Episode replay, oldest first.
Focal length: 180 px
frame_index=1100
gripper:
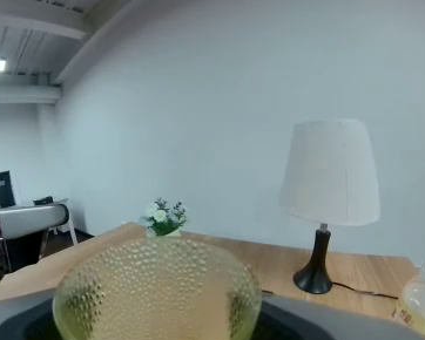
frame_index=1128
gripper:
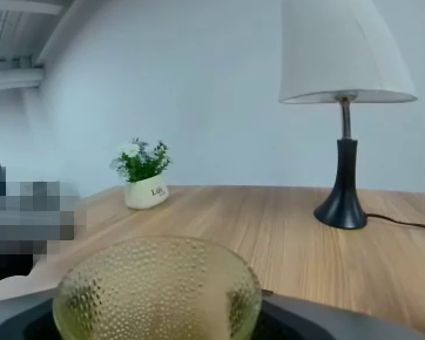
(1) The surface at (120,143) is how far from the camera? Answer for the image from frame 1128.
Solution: 1.34 meters
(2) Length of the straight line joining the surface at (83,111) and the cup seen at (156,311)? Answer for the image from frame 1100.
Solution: 2.22 meters
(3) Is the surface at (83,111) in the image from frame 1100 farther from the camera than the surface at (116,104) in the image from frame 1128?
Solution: yes
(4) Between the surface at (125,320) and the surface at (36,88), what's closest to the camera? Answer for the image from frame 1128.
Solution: the surface at (125,320)
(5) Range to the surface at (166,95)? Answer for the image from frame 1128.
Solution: 1.08 meters
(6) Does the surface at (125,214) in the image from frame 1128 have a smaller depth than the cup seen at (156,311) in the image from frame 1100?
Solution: no
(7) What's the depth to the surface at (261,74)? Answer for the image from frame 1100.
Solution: 0.94 meters
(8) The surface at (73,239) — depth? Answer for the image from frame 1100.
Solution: 1.76 meters
